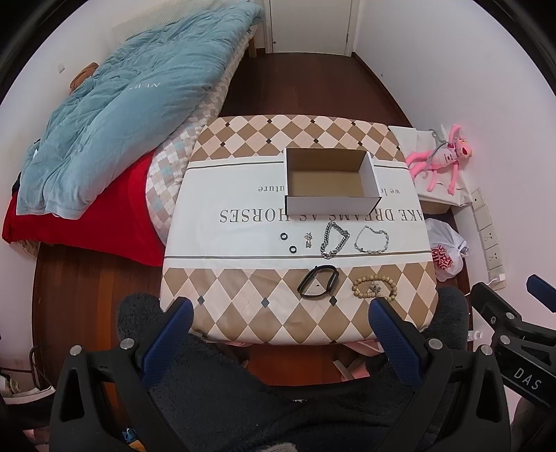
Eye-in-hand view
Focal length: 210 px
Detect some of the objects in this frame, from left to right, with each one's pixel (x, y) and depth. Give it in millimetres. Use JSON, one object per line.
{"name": "bed", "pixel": [131, 218], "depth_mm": 448}
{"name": "black bracelet", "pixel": [305, 282], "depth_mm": 371}
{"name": "white cardboard box", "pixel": [331, 181], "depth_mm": 451}
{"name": "silver chain bracelet", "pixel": [345, 234], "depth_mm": 404}
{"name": "beaded bracelet", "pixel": [369, 294], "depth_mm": 354}
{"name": "pink plush toy", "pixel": [410, 159], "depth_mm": 768}
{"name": "white plastic bag", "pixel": [448, 248], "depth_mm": 659}

